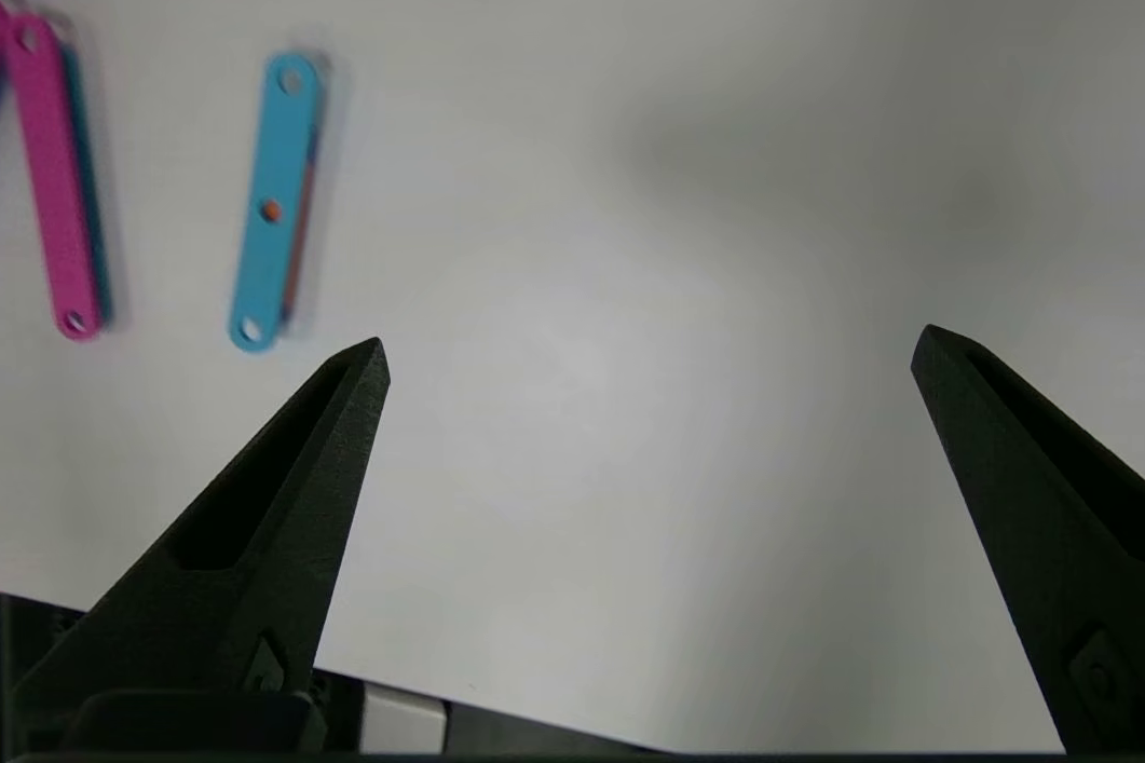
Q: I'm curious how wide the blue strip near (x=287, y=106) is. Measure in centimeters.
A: A gripper closing on the blue strip near (x=287, y=106) needs an opening of about 2.1 centimeters.
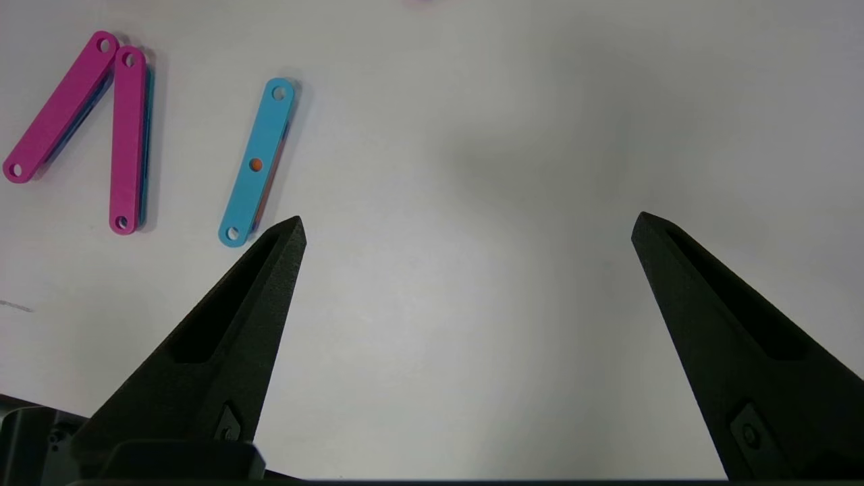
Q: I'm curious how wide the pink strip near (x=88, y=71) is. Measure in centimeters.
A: A gripper closing on the pink strip near (x=88, y=71) needs an opening of about 2.2 centimeters.
